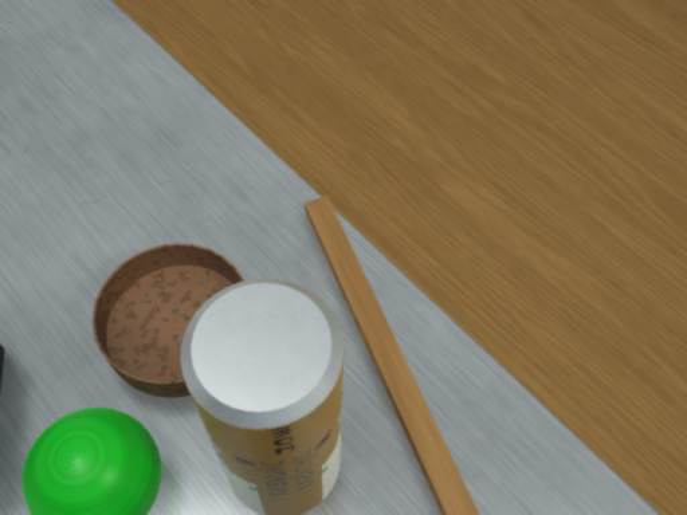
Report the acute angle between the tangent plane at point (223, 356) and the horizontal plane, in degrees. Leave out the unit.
0
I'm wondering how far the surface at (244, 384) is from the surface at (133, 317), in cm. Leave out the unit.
17.5
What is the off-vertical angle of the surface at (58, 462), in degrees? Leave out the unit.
76
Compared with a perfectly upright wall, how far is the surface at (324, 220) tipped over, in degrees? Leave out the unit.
90
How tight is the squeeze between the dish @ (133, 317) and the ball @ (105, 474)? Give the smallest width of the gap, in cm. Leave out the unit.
1.9
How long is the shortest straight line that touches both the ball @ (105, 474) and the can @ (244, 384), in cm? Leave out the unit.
2.5
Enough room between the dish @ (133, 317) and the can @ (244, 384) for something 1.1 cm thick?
yes
